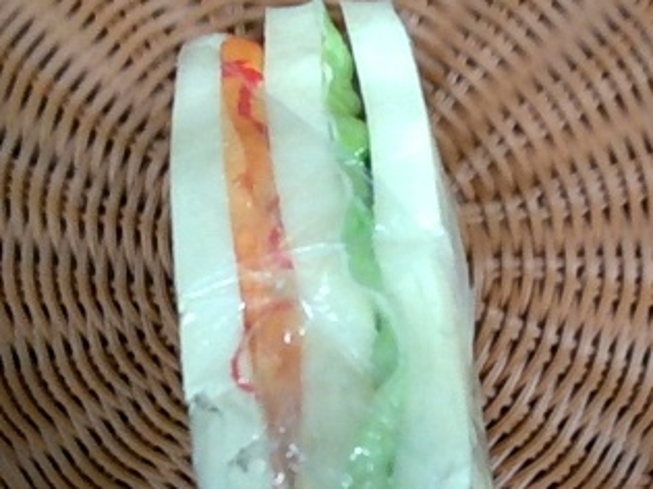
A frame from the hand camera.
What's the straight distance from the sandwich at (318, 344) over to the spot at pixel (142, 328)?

0.100 m

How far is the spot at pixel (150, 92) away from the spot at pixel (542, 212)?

0.101 m

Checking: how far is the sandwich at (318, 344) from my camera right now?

0.126 m

